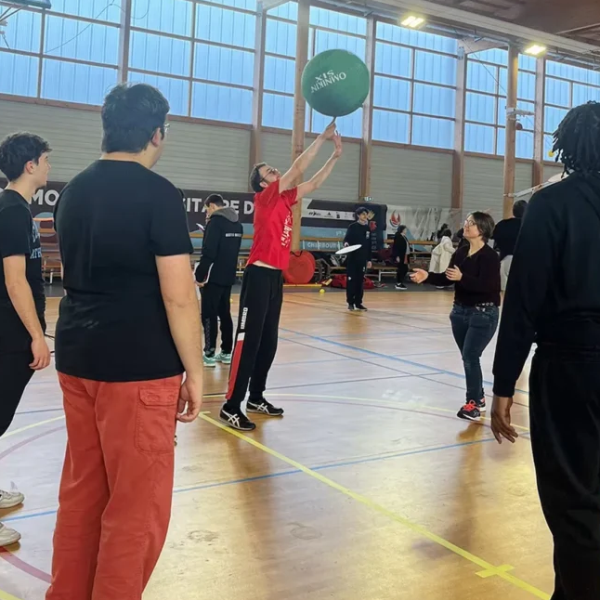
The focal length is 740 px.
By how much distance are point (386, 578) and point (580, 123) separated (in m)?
1.66

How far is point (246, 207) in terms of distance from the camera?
17600mm

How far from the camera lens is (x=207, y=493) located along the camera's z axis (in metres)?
3.38

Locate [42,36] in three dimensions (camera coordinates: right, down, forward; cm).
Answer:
(-546, -558, 1563)

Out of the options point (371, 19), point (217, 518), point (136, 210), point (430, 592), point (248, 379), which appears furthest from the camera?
point (371, 19)

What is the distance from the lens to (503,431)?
2.09 m

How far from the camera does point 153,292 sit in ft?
6.31

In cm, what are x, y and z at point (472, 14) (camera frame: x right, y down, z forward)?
(399, -661, 1686)

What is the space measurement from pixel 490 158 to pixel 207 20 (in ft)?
31.3

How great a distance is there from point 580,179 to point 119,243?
1249mm

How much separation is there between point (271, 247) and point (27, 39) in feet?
43.8

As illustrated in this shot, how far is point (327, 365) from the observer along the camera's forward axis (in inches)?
270

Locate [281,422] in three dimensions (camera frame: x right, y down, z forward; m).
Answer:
(-0.12, 0.78, 4.75)

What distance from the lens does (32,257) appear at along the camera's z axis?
286 cm

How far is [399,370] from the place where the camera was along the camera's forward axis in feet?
22.1

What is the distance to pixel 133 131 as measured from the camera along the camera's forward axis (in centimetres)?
196

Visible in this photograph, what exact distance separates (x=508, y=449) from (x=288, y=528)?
1769 millimetres

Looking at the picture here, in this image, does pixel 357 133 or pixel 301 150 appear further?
pixel 357 133

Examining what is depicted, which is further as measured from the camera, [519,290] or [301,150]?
[301,150]

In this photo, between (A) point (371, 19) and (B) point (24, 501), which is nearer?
(B) point (24, 501)

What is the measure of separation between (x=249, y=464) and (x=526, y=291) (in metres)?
2.23

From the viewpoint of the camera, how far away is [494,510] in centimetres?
333

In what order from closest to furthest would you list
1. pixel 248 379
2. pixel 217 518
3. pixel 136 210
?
pixel 136 210 → pixel 217 518 → pixel 248 379
